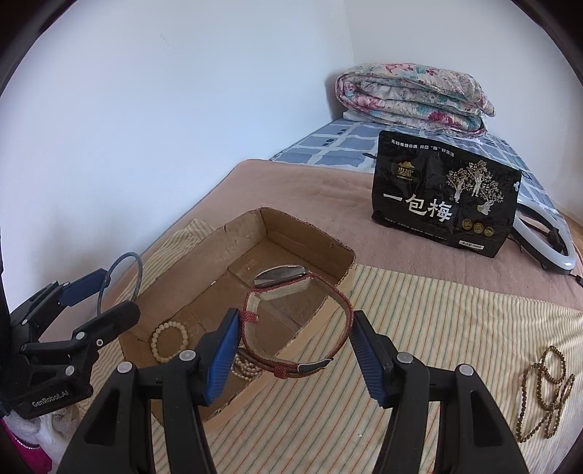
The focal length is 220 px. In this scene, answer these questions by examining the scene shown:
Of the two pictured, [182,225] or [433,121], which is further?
[433,121]

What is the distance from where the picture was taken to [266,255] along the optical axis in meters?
0.321

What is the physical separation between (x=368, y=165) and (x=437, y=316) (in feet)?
1.404

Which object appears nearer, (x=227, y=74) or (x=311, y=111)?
(x=227, y=74)

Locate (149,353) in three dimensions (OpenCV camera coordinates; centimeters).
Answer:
(-18.4, 12.7, 22.5)

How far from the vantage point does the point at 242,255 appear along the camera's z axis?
327mm

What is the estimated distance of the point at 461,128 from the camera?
0.654 meters

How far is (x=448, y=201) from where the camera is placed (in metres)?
0.264

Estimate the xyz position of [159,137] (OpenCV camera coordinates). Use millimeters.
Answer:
(-275, -239, 355)

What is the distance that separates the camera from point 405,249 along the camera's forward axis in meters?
0.303

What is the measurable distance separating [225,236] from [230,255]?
0.031m

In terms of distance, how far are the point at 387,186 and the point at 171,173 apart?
428 mm

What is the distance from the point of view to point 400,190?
11.57 inches

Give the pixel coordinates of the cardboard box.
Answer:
(251, 233)

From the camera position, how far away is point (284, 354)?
177 mm

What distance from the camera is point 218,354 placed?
0.074 meters

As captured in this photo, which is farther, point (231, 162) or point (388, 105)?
point (388, 105)

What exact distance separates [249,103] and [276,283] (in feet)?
2.014
